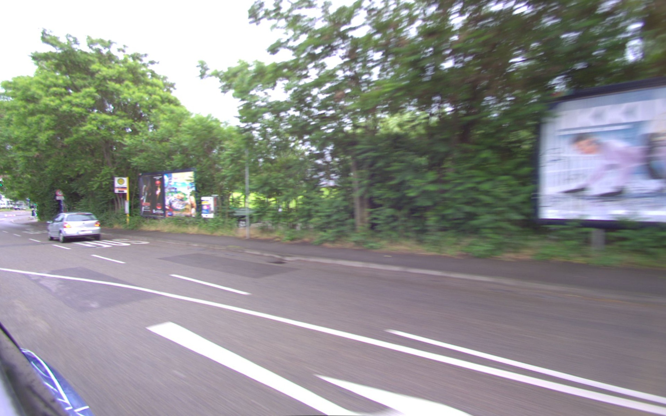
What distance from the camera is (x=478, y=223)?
29.0ft

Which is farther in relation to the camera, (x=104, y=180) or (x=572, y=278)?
(x=104, y=180)

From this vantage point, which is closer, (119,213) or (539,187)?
(539,187)

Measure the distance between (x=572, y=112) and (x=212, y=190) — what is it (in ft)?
51.4

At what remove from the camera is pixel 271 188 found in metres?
13.4

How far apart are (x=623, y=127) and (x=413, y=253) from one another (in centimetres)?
508

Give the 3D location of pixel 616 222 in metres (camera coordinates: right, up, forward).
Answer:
(5.81, -0.31, 6.97)

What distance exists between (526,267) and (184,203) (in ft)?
55.7

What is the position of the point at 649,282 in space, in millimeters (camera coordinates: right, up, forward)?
(5530, -1265, 5952)

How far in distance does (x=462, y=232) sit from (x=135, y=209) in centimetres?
2368

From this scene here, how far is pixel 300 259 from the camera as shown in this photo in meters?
9.93

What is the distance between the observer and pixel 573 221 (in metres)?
7.43

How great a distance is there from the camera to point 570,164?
7444 millimetres

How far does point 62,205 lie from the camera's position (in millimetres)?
38743

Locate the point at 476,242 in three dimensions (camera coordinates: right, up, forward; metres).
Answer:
(3.68, -0.86, 8.56)

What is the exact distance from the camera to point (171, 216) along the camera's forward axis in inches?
794

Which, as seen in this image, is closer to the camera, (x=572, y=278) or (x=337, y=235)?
(x=572, y=278)

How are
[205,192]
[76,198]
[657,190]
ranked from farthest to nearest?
[76,198], [205,192], [657,190]

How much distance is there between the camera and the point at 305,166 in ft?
43.7

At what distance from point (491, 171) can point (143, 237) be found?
17.4 metres

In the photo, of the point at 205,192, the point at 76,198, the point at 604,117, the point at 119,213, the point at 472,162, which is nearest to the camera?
the point at 604,117

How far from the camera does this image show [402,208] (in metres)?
10.0

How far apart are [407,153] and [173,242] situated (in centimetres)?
1148
